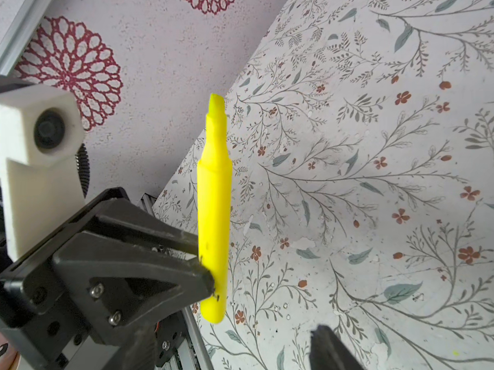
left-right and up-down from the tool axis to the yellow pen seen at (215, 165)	left 0.6 centimetres, up 4.5 centimetres
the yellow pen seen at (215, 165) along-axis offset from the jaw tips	3.8 centimetres
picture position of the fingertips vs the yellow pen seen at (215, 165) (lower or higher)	lower
